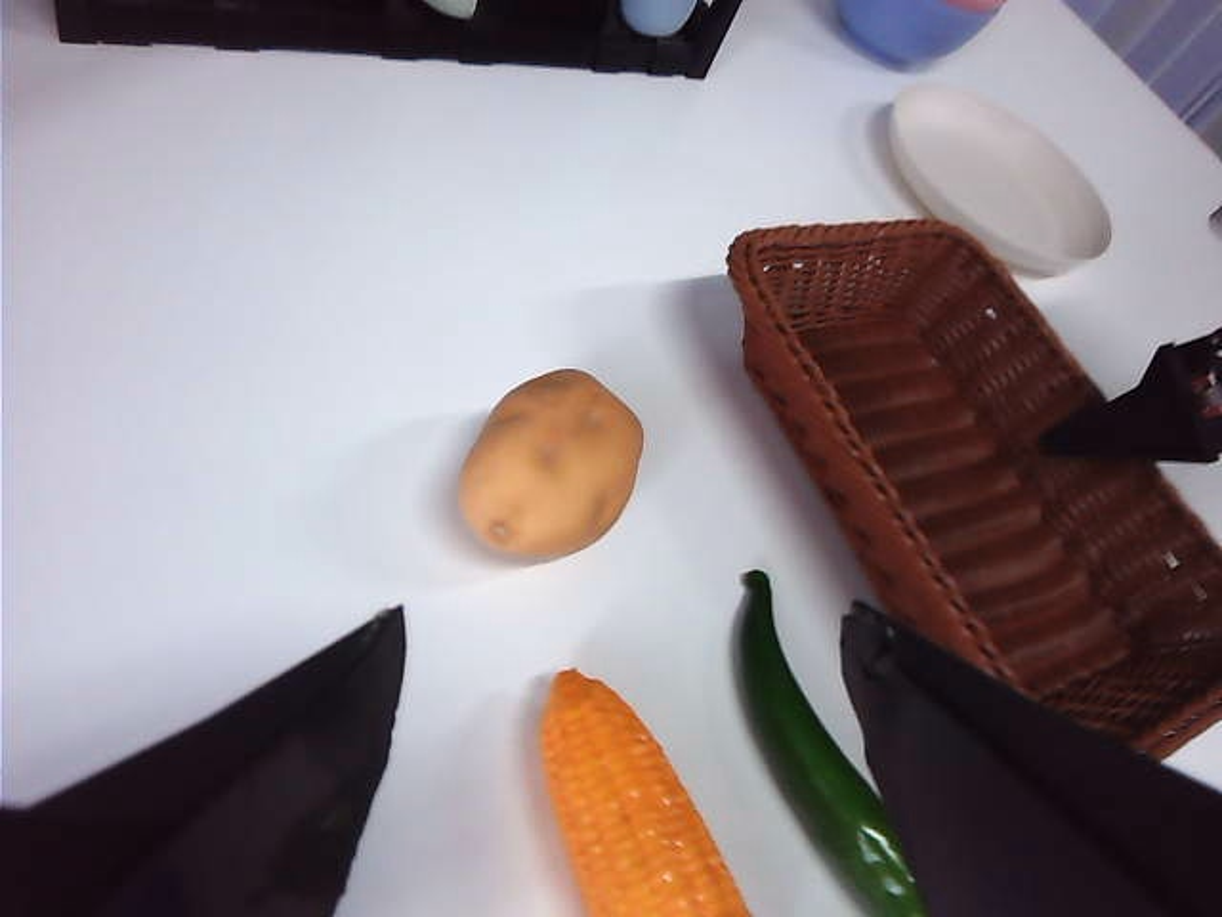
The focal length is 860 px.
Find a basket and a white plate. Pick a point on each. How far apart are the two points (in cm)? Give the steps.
Basket: pixel (898, 383), depth ≈ 49.3 cm
White plate: pixel (997, 172), depth ≈ 71.5 cm
Offset in the image plane ≈ 24.3 cm
Depth offset = 71.5 − 49.3 = 22.2 cm
Total distance = √(offset in the image plane² + depth offset²) = √(24.3² + 22.2²) = 32.9 cm
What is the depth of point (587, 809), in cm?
27.3
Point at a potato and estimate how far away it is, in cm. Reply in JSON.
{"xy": [548, 467], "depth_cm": 32.0}
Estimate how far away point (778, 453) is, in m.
0.451
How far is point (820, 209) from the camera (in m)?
0.598
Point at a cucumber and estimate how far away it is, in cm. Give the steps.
Pixel: (810, 763)
Edges: (778, 774), (838, 744)
Apparent size = √((838 − 778)² + (774 − 744)²) = 67 px
Physical size ≈ 2.6 cm
Distance = focal length × physical size / apparent size = 860 × 2.6 / 67 = 33.4 cm
